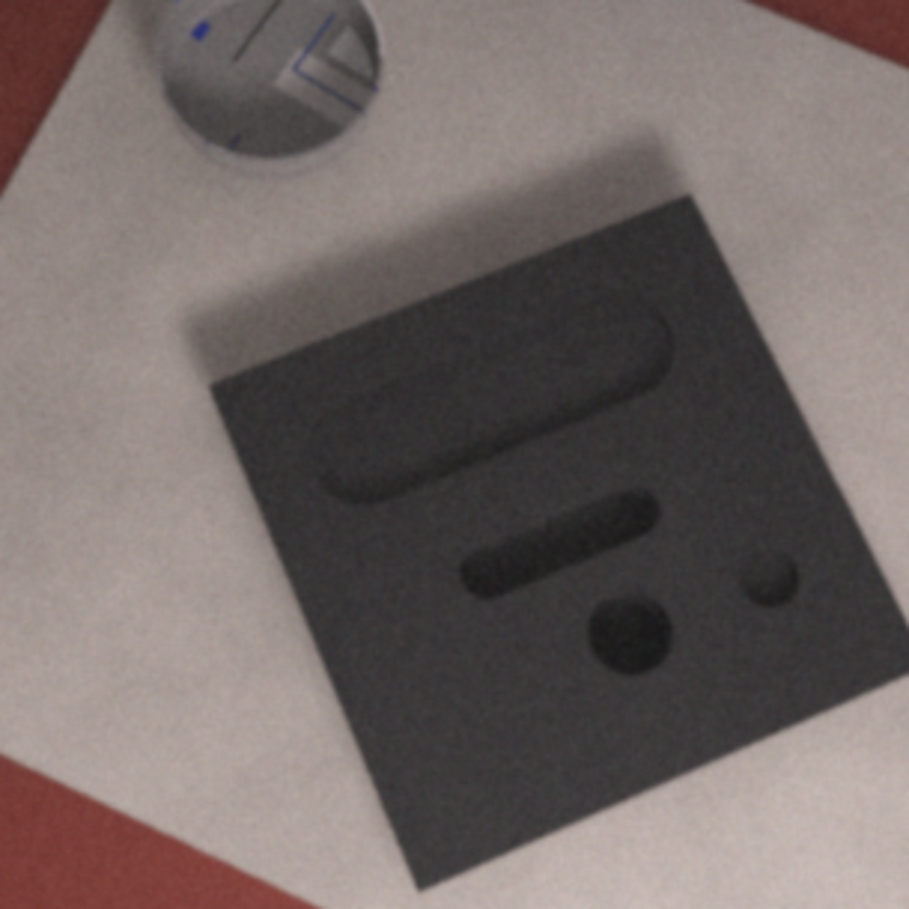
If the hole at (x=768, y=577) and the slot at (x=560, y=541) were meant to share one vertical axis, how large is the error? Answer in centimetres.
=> around 6 cm
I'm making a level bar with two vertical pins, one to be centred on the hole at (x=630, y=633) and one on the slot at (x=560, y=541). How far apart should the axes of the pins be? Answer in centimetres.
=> around 3 cm
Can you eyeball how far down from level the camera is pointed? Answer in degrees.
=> around 75 degrees
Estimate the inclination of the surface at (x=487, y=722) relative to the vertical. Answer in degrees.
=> around 90 degrees
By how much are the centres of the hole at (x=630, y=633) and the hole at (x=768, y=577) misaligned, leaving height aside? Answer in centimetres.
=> around 4 cm
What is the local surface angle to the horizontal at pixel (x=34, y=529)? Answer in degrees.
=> around 0 degrees
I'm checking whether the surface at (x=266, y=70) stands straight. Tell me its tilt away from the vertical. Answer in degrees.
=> around 90 degrees
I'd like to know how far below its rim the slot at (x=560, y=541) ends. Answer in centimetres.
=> around 1 cm
